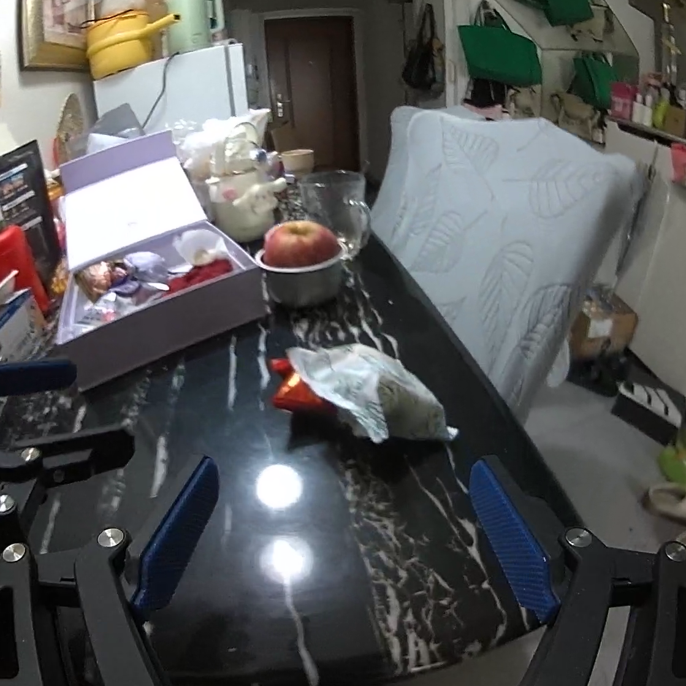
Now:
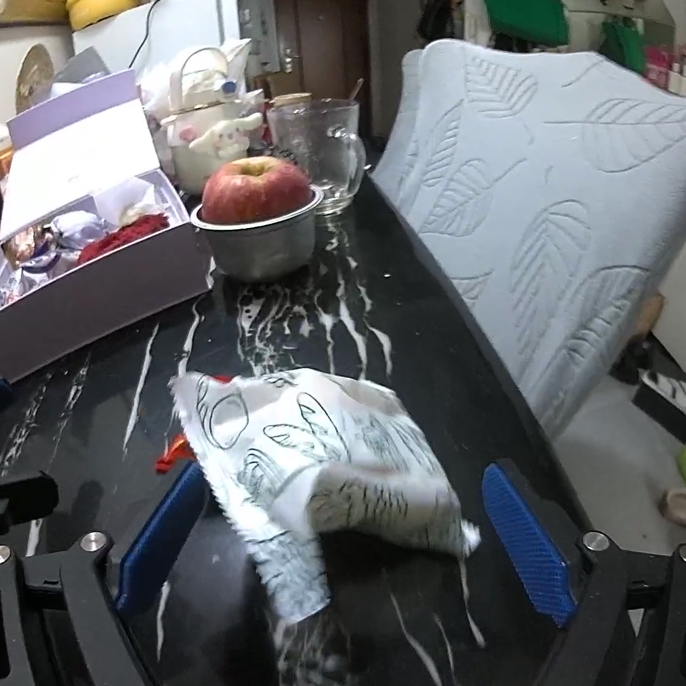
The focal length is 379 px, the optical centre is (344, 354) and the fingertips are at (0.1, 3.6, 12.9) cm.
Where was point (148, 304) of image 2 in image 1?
[224, 323]
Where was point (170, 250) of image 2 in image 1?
[243, 285]
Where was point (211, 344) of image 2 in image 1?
[279, 347]
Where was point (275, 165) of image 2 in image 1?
[315, 229]
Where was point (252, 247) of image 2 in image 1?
[301, 283]
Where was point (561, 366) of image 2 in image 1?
[517, 361]
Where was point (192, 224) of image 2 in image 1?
[261, 268]
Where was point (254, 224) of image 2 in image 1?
[305, 268]
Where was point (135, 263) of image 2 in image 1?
[215, 294]
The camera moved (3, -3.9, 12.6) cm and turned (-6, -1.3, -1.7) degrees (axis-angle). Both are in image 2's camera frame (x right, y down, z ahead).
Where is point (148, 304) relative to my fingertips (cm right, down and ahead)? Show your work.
In image 1: (224, 323)
Lens distortion: too large to triangulate
Depth by eye ≈ 24.7 cm
Right of the camera ≈ -14.2 cm
Down from the camera ≈ -3.6 cm
From the fingertips = (right, down, depth) - fingertips = (-14.2, -3.6, 24.7) - (0.1, 3.6, 12.9) = (-14.3, -7.2, 11.8) cm
Between the fingers? no
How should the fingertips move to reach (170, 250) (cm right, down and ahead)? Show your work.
In image 1: (243, 285)
Lens distortion: too large to triangulate
Depth by eye ≈ 23.5 cm
Right of the camera ≈ -12.0 cm
Down from the camera ≈ -7.2 cm
From the fingertips = (right, down, depth) - fingertips = (-12.0, -7.2, 23.5) - (0.1, 3.6, 12.9) = (-12.1, -10.8, 10.6) cm
Between the fingers? no
